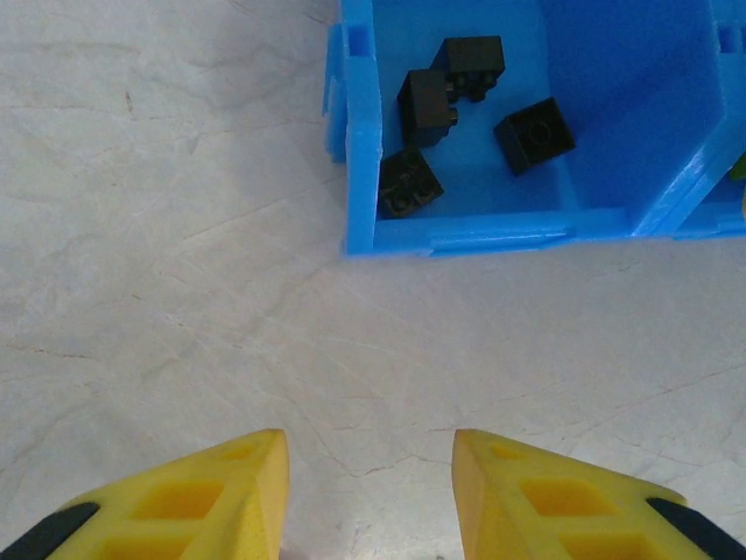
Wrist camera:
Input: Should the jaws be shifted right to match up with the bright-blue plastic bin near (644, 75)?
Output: yes
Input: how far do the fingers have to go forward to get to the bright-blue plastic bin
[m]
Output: about 0.153m
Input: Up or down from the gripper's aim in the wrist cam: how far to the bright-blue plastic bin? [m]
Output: 0.066m up
